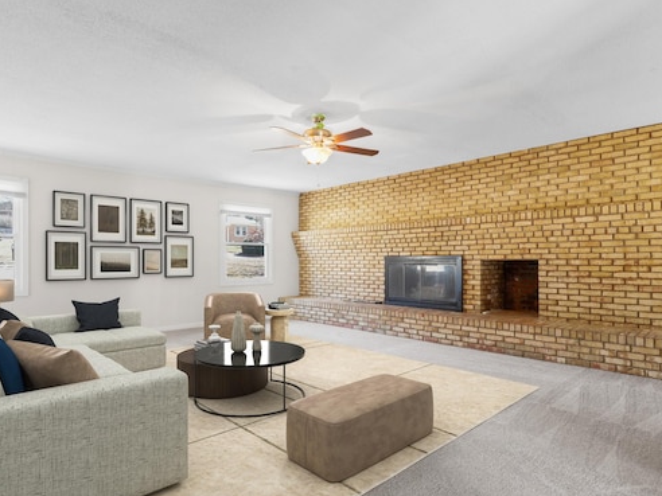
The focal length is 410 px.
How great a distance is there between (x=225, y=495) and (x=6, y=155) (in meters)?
5.28

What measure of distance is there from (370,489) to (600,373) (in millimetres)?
3360

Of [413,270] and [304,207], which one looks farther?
[304,207]

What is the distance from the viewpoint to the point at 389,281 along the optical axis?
694 cm

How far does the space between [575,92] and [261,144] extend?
319 cm

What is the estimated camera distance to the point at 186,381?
6.68 ft

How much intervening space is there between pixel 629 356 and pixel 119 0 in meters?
5.15

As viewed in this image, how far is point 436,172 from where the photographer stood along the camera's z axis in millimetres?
6373

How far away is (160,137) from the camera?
464 cm

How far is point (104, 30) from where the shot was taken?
247cm

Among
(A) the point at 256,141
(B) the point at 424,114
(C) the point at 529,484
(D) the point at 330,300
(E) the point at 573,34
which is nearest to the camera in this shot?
(C) the point at 529,484

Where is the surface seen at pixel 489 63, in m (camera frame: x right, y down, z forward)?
(1.11, -1.30, 3.04)

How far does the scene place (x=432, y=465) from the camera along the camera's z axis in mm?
2280

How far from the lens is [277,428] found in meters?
2.75

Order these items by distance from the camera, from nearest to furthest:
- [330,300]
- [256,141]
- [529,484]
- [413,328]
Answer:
[529,484] → [256,141] → [413,328] → [330,300]

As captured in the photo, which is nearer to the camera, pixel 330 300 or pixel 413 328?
pixel 413 328

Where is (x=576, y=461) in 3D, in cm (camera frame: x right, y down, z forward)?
(138, 121, 238)

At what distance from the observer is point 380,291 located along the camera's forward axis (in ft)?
23.4

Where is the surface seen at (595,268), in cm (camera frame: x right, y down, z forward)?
(298, 24, 485)

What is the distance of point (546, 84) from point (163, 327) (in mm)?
5952

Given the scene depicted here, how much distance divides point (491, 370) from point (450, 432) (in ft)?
5.87

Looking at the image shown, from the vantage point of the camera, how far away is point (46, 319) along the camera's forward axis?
4.01m

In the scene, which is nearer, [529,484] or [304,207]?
[529,484]
